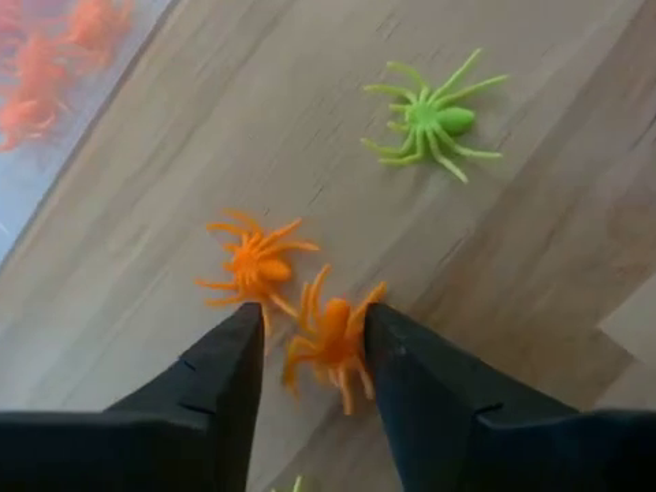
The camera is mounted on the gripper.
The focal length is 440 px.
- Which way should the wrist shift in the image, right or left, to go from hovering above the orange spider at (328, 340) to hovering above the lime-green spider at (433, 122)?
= right
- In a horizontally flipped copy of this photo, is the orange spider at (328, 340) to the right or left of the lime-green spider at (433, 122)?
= right
